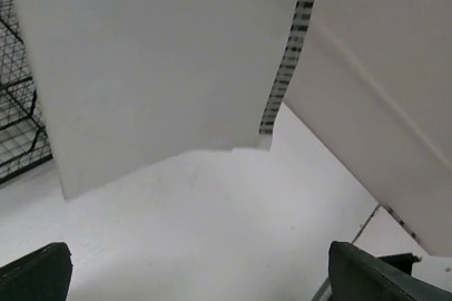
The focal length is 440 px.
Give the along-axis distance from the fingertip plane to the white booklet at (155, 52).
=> 16.1 centimeters
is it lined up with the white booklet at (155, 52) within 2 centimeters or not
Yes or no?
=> no
